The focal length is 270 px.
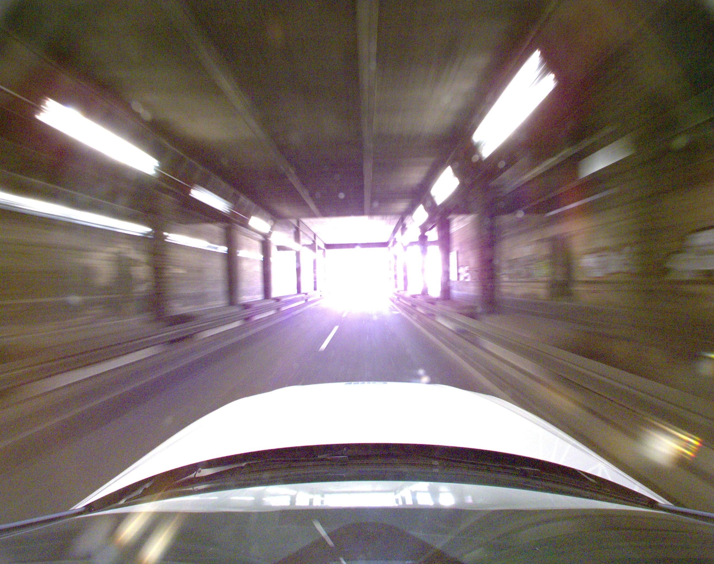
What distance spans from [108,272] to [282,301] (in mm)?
7270

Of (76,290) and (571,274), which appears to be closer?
(76,290)

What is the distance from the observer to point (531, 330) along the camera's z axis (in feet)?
12.6

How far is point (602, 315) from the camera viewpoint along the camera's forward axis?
830 centimetres

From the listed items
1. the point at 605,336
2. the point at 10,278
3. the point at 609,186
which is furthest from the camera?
the point at 10,278

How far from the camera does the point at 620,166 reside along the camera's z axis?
109 inches

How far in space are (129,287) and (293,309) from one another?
7509 millimetres

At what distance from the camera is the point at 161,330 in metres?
5.66

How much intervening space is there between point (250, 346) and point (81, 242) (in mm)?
9167

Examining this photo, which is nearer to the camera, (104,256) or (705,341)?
(705,341)

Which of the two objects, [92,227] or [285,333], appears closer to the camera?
[285,333]

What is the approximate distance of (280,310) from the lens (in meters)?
13.8

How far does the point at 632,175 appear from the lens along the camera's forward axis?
2652mm

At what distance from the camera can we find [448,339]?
20.7 ft

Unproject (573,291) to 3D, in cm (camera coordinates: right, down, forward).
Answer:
(902, 47, 1141)

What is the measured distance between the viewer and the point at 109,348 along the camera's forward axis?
179 inches

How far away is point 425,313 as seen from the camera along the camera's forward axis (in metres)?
10.6

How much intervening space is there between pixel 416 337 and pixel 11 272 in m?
12.5

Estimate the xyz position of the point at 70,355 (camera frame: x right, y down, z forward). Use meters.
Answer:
(-4.25, 1.08, 3.90)

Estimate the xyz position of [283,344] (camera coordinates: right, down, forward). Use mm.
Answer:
(-2009, 1628, 6843)

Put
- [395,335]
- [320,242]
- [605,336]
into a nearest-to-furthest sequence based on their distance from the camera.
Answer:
[605,336]
[395,335]
[320,242]

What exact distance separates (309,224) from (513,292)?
15291 millimetres

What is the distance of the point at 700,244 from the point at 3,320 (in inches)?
781
